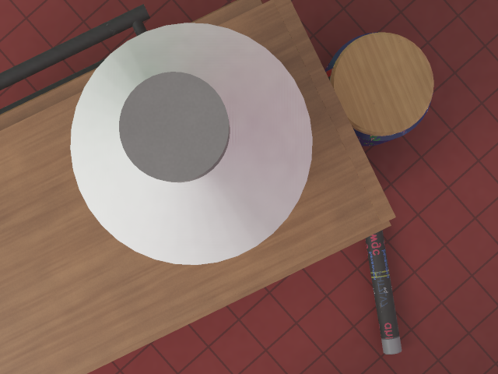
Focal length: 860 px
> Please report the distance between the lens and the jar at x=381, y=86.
Approx. 67.1 cm
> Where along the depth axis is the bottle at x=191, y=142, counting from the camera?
Approx. 23.5 cm
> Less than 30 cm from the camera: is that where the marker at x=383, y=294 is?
No
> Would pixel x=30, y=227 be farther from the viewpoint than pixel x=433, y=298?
No
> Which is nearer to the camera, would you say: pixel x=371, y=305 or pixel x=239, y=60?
Pixel x=239, y=60
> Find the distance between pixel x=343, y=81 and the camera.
Approx. 67.1 cm
